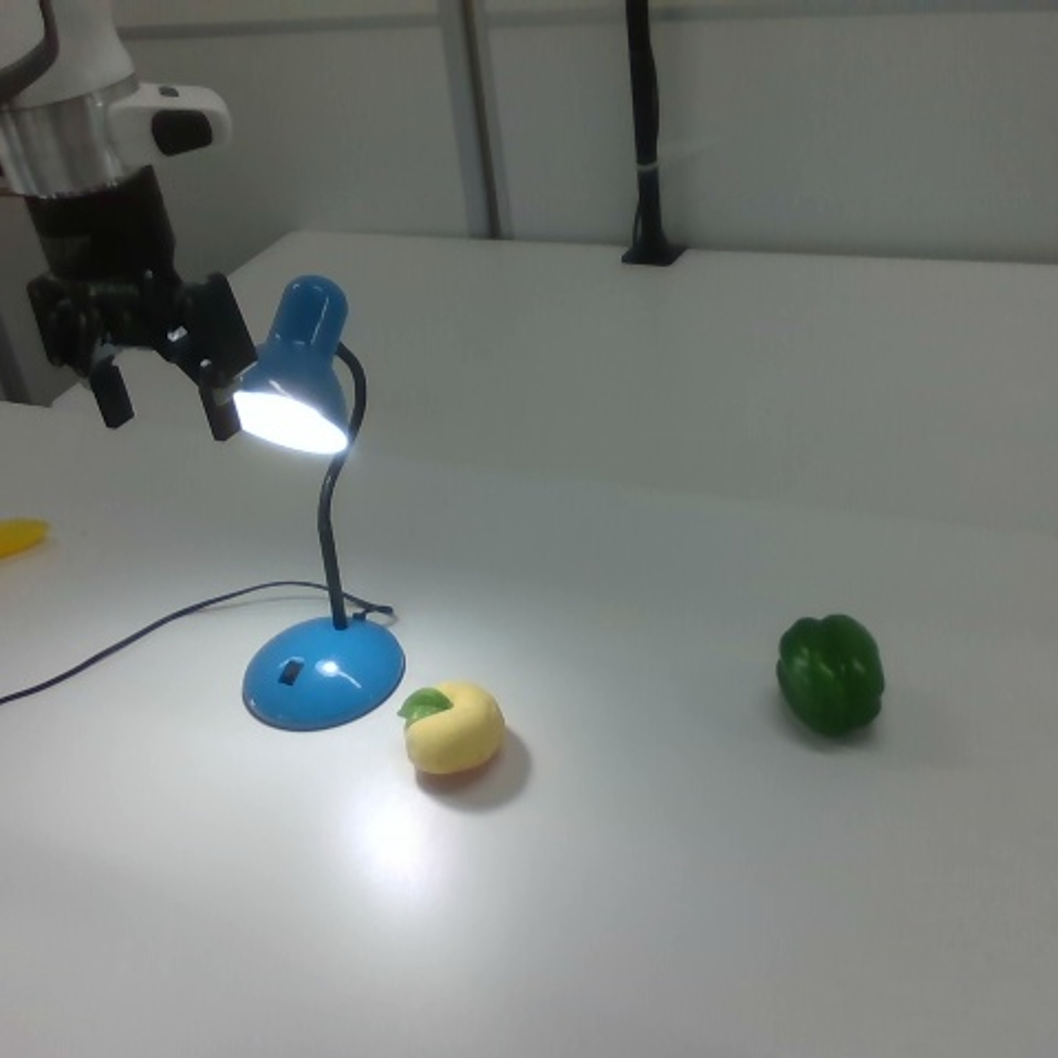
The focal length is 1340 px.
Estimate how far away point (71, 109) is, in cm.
71.6
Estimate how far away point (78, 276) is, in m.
0.770
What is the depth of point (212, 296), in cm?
77.9
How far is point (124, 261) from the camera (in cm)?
76.7
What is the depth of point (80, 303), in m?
0.821
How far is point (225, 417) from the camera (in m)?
0.822
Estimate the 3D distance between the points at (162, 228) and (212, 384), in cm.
9.5
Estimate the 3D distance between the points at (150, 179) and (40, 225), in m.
0.068
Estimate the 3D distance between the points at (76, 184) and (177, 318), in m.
0.105
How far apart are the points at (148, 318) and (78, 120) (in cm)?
12.4
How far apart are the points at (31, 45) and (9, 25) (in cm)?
1.5
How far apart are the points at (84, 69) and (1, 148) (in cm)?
6.7
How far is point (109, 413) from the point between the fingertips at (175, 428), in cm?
4.7
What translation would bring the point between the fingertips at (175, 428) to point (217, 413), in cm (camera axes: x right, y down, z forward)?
3.5, -0.7, -3.9
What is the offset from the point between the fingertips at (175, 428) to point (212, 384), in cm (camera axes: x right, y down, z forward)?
3.6, -2.3, -5.4
